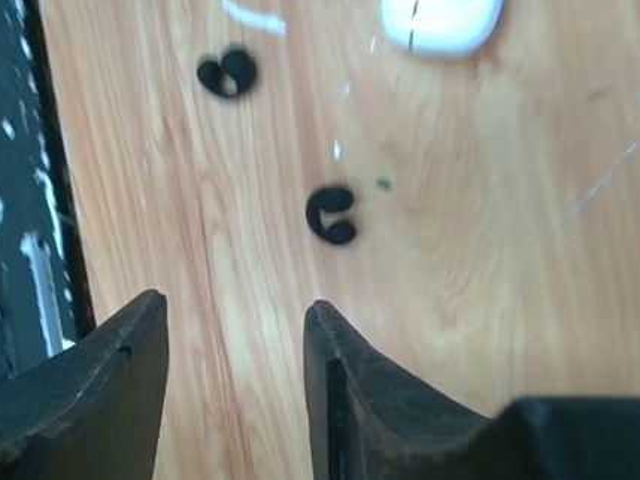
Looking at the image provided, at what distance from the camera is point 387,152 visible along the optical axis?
0.901ft

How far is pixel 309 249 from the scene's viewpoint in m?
0.286

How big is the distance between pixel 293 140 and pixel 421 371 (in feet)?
0.375

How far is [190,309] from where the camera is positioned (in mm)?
303

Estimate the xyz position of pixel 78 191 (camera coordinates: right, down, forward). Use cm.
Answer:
(-12.2, -2.4, 31.3)

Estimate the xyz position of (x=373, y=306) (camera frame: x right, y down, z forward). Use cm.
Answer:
(2.2, 2.9, 28.1)

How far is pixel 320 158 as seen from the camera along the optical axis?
0.924 ft

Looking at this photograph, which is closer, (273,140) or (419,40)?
(419,40)

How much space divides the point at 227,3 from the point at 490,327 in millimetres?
182

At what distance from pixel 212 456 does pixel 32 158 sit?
177 millimetres

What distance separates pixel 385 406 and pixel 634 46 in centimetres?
21.9

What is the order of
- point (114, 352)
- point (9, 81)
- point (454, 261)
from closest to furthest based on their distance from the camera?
point (114, 352), point (454, 261), point (9, 81)

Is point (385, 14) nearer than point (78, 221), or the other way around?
point (385, 14)

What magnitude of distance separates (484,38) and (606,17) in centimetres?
4.6

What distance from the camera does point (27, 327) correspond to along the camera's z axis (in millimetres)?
328

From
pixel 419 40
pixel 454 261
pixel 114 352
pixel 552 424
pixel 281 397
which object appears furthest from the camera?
pixel 281 397

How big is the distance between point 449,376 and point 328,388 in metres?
0.192

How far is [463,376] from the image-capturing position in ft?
0.901

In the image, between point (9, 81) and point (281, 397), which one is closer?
point (281, 397)

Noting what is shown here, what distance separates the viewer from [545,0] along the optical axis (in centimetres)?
25.5

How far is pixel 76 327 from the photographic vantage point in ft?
1.055

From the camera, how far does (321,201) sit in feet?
0.909

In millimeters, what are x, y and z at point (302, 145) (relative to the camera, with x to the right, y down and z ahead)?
(-9, -42, 283)
